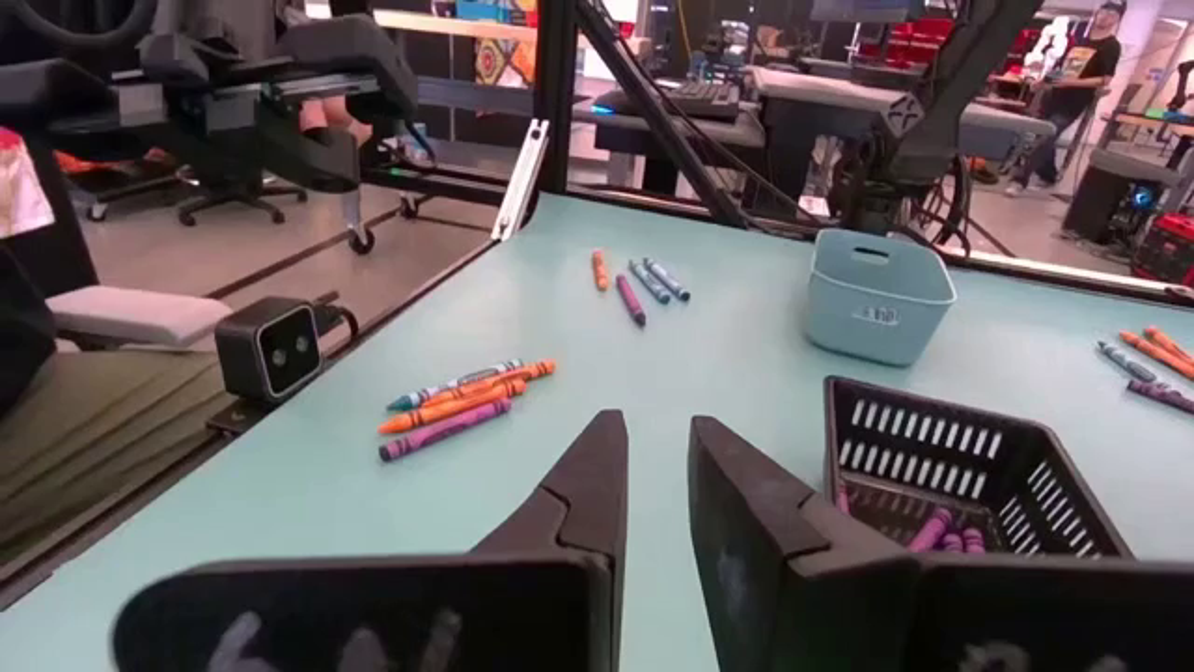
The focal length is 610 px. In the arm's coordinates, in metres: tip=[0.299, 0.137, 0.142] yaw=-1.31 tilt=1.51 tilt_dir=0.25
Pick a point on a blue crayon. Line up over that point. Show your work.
Blue crayon: pixel (657, 290)
Spot straight below the gripper: below the picture
Error right in the picture ≈ 0.045 m
Error up in the picture ≈ 0.409 m
Picture right, in the arm's axes = (cos(yaw), sin(yaw)) = (cos(-1.31), sin(-1.31)) = (0.258, -0.966)
Picture up, in the arm's axes = (-sin(yaw), cos(yaw)) = (0.966, 0.258)
Move = error right * picture right + error up * picture up = 0.045 * (0.258, -0.966) + 0.409 * (0.966, 0.258) = (0.407, 0.062) m
Target = tip + move = (0.299, 0.137) + (0.407, 0.062) = (0.706, 0.199) m
Length of the move = sqrt(0.407^2 + 0.062^2) = 0.412 m
Lined up before the move (within 0.02 m)? 0.412 >= 0.02, so no
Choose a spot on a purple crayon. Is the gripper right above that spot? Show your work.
Purple crayon: pixel (482, 413)
Spot straight below the gripper: below the picture
Error right in the picture ≈ -0.070 m
Error up in the picture ≈ 0.203 m
Picture right, in the arm's axes = (cos(yaw), sin(yaw)) = (cos(-1.31), sin(-1.31)) = (0.258, -0.966)
Picture up, in the arm's axes = (-sin(yaw), cos(yaw)) = (0.966, 0.258)
Move = error right * picture right + error up * picture up = -0.070 * (0.258, -0.966) + 0.203 * (0.966, 0.258) = (0.178, 0.120) m
Target = tip + move = (0.299, 0.137) + (0.178, 0.120) = (0.477, 0.257) m
Length of the move = sqrt(0.178^2 + 0.120^2) = 0.215 m
Lined up (within 0.02 m)? 0.215 >= 0.02, so no
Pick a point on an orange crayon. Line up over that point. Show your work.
Orange crayon: pixel (512, 389)
Spot straight below the gripper: below the picture
Error right in the picture ≈ -0.057 m
Error up in the picture ≈ 0.232 m
Picture right, in the arm's axes = (cos(yaw), sin(yaw)) = (cos(-1.31), sin(-1.31)) = (0.258, -0.966)
Picture up, in the arm's axes = (-sin(yaw), cos(yaw)) = (0.966, 0.258)
Move = error right * picture right + error up * picture up = -0.057 * (0.258, -0.966) + 0.232 * (0.966, 0.258) = (0.209, 0.115) m
Target = tip + move = (0.299, 0.137) + (0.209, 0.115) = (0.508, 0.252) m
Length of the move = sqrt(0.209^2 + 0.115^2) = 0.239 m
Lined up before the move (within 0.02 m)? 0.239 >= 0.02, so no
